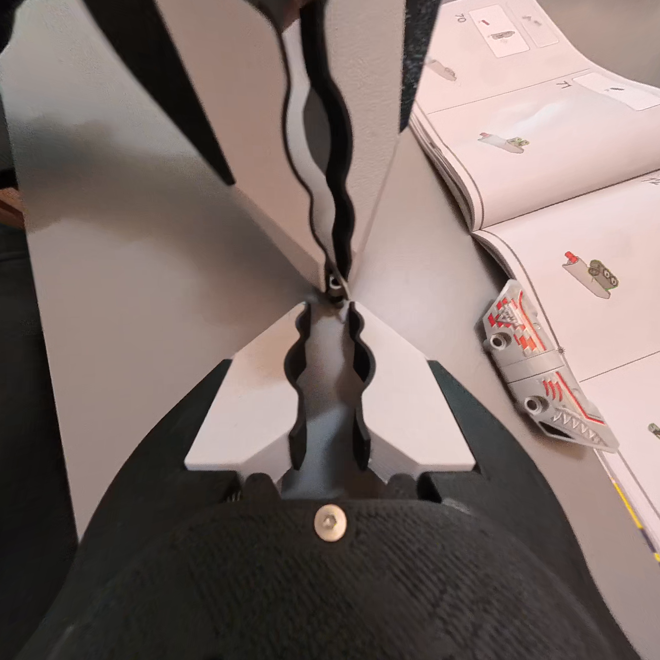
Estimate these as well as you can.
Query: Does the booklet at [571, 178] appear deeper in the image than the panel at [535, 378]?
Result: yes
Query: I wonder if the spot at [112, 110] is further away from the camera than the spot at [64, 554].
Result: yes
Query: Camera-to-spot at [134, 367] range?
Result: approx. 6.1 inches
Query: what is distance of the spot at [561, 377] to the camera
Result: approx. 4.9 inches
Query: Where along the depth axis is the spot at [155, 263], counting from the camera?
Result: approx. 6.8 inches
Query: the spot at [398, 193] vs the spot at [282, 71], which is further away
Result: the spot at [398, 193]
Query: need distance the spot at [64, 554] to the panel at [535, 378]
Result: approx. 9.4 inches
